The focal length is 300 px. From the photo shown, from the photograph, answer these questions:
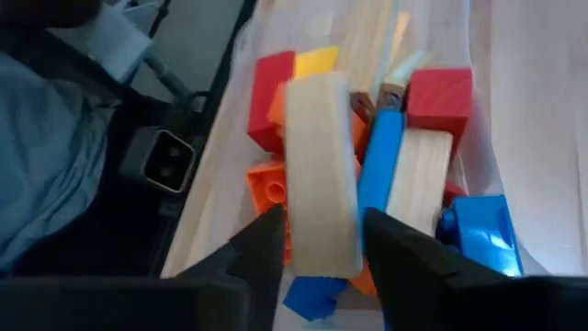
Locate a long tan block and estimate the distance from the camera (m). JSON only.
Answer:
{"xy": [316, 175], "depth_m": 0.110}

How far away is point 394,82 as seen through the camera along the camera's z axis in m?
0.162

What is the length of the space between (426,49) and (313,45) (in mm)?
103

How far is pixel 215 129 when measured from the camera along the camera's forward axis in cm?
29.0

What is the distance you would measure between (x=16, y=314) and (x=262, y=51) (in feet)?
1.011

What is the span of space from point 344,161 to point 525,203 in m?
0.138

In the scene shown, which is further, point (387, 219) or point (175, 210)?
point (175, 210)

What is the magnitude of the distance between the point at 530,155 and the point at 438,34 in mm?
121

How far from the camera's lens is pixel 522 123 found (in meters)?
0.194

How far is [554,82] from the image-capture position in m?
0.197

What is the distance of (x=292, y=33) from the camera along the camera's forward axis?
1.003ft

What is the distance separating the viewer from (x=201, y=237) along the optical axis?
0.810ft

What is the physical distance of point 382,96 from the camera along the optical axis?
0.166 meters

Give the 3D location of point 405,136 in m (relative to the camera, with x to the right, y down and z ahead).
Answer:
(0.058, -0.017, 0.160)

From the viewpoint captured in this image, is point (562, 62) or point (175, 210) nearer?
point (562, 62)

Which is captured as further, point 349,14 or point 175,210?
point 349,14

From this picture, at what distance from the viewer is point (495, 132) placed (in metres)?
0.198

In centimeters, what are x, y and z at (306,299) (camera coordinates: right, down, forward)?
(0.5, 7.2, 16.3)
